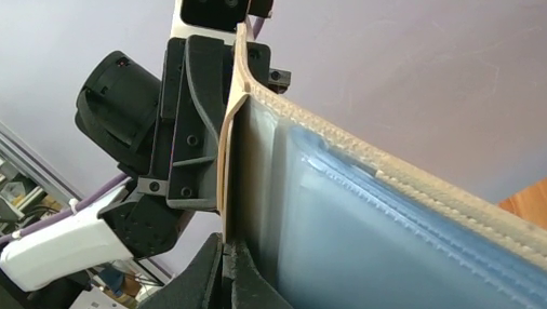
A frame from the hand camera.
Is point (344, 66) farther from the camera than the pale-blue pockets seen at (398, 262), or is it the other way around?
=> point (344, 66)
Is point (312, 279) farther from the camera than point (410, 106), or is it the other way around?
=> point (410, 106)
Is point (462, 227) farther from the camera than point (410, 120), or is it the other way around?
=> point (410, 120)
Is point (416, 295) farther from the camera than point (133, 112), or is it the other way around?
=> point (133, 112)
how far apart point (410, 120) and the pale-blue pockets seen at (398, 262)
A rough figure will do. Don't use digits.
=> sixty centimetres
